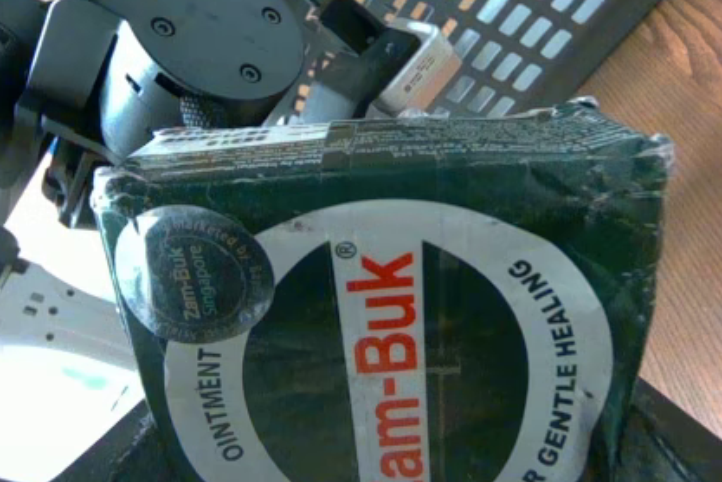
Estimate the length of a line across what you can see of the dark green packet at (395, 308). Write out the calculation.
Physical size ≈ 5.9 cm
Edges: (123, 308), (651, 308)
Size in the image = 651 - 123 = 528 px
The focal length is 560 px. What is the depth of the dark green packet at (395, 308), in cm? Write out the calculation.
Distance from the camera = focal length × physical size / size in the image = 560 × 5.9 / 528 = 6.3 cm
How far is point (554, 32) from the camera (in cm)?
45.2
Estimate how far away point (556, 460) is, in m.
0.07
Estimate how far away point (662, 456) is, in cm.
6.1
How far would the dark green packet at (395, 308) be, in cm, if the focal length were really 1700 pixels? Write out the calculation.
Distance from the camera = focal length × physical size / size in the image = 1700 × 5.9 / 528 = 19.0 cm
